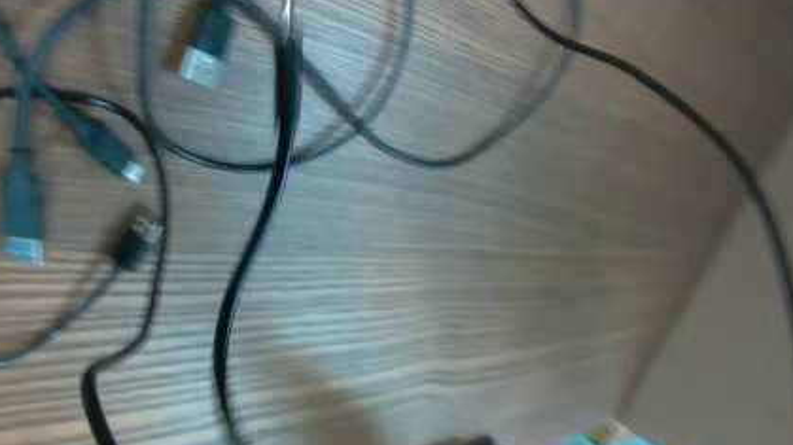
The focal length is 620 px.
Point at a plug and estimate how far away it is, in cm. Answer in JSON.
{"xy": [201, 69], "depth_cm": 25.7}
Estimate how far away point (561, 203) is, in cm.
50.1
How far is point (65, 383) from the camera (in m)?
0.295
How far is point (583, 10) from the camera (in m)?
0.396
